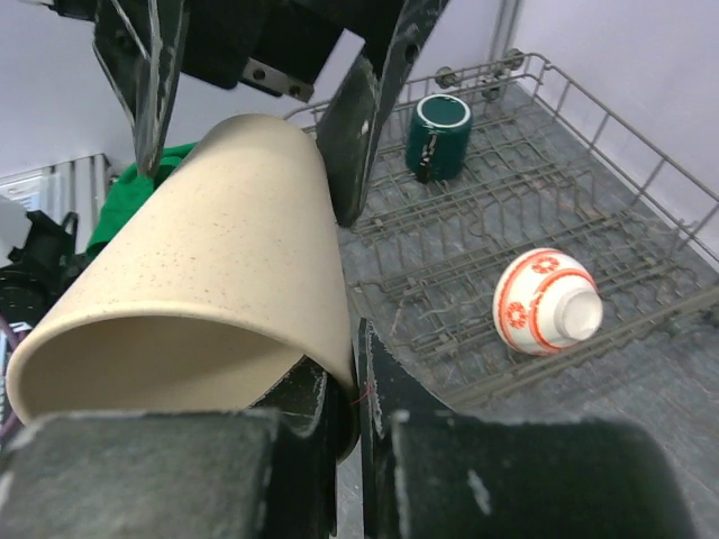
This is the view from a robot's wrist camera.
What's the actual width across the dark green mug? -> about 7.9 centimeters
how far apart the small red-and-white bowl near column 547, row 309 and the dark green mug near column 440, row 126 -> about 28.0 centimeters
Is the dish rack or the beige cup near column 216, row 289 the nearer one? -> the beige cup
